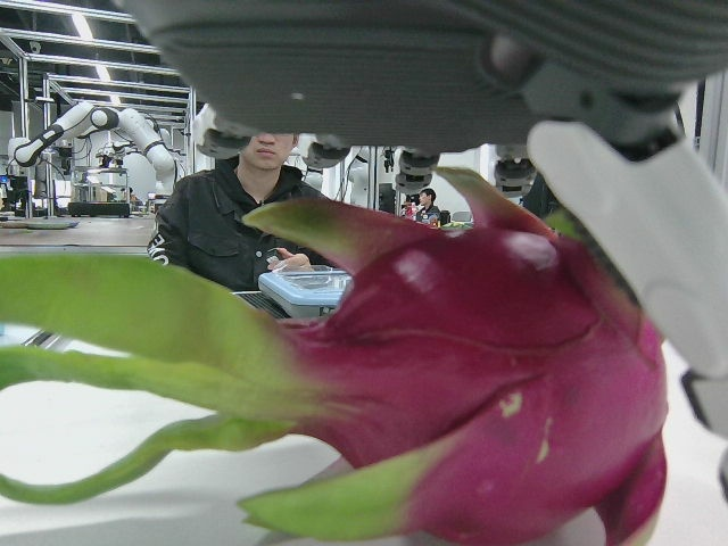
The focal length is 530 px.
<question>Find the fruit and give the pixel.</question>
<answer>(478, 377)</answer>
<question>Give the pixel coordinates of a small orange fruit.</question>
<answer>not in this picture</answer>
